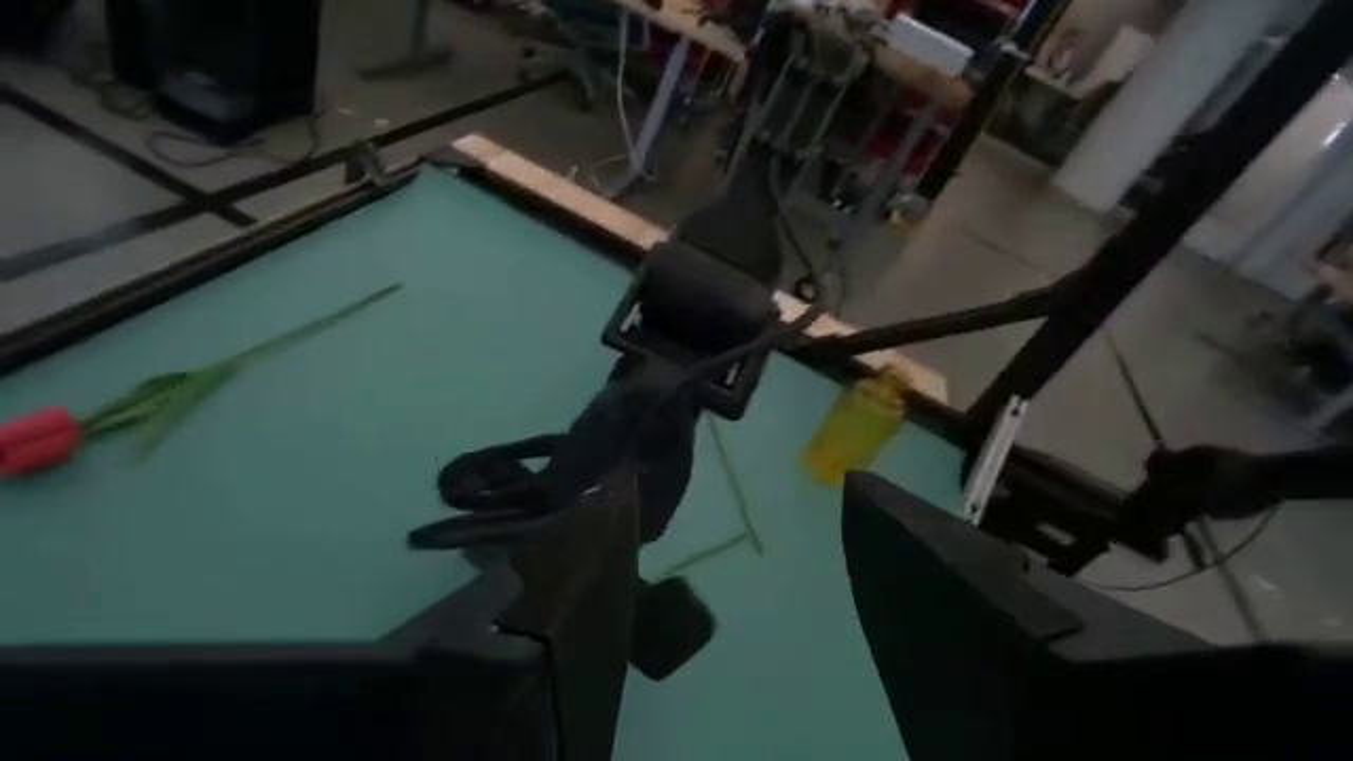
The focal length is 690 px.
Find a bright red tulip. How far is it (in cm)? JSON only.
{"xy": [39, 440], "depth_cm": 39.6}
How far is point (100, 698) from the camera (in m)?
0.035
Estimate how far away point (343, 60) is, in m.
3.012
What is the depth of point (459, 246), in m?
0.743
